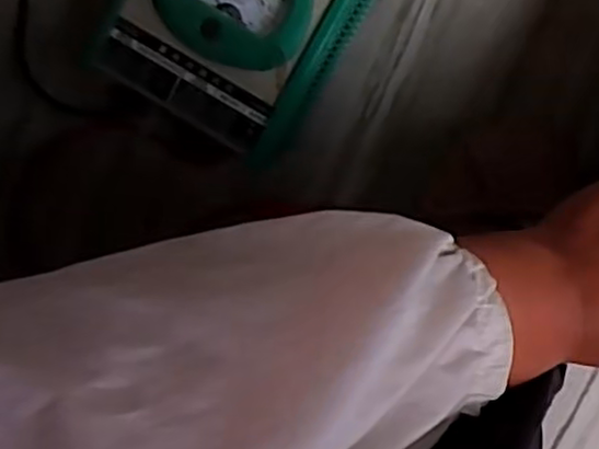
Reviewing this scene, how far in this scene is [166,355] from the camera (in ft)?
0.565

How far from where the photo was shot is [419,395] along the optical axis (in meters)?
0.212

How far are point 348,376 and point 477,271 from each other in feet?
0.274

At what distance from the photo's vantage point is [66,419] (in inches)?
5.90

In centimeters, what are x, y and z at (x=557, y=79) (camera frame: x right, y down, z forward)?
(15.5, -8.8, 42.1)

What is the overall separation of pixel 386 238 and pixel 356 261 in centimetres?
1.6

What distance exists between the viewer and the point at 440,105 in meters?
0.438

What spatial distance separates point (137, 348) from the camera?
172mm

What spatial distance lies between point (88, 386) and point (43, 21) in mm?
392

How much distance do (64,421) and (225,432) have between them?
29mm

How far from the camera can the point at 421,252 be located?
22.8 cm

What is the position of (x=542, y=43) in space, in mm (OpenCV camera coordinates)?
(145, -109, 421)

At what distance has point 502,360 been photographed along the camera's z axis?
24.6 cm

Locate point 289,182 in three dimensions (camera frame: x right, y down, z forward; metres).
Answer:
(-0.002, -0.025, 0.461)

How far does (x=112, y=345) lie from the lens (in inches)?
6.70

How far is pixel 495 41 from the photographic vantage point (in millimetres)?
428

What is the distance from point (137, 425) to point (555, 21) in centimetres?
35.8
